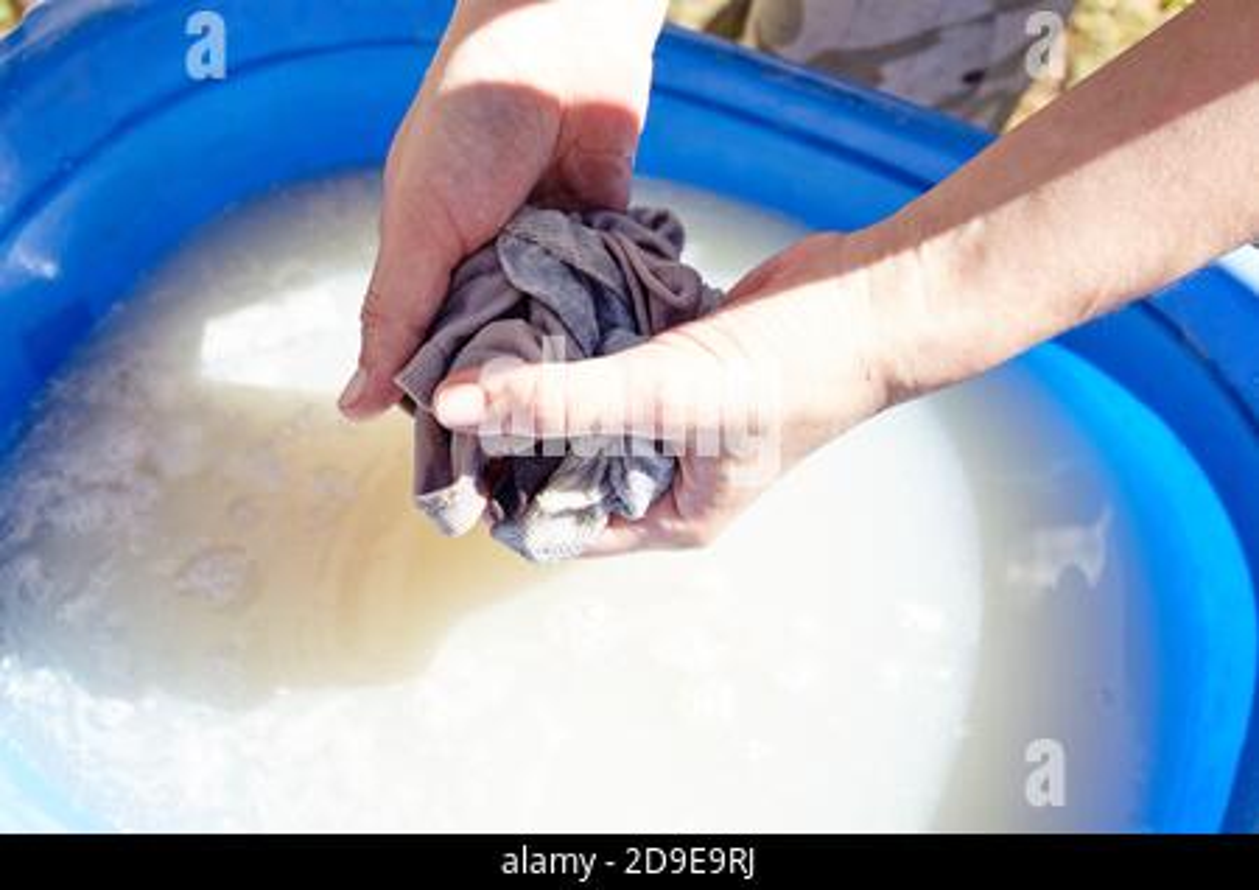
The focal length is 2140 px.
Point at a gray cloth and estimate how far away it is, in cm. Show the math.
Position in the image: (541, 323)
Opposite edges: (496, 535), (605, 211)
Apparent size = √((605 - 496)² + (535 - 211)²) = 342 px
Actual size ≈ 12.5 cm
Distance from the camera = focal length × actual size / apparent size = 2140 × 12.5 / 342 = 78.2 cm
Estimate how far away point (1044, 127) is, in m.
0.726
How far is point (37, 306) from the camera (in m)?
0.924
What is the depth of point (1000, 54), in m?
1.098
